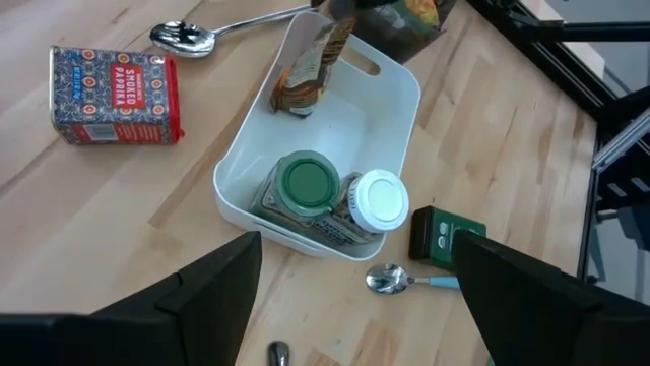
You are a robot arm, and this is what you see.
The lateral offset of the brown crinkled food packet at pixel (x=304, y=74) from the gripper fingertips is 3.3 cm left.
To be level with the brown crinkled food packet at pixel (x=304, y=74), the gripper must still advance 21.8 cm.
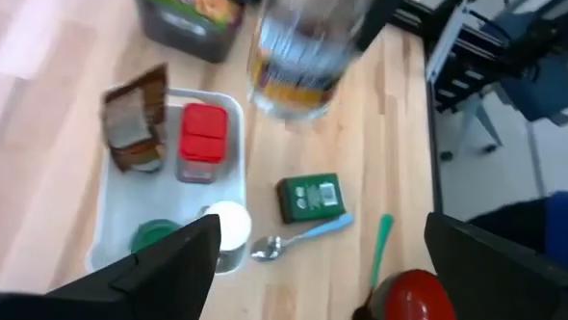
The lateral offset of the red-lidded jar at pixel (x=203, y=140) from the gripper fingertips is 10.5 cm left.
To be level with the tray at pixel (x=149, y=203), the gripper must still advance 22.8 cm.
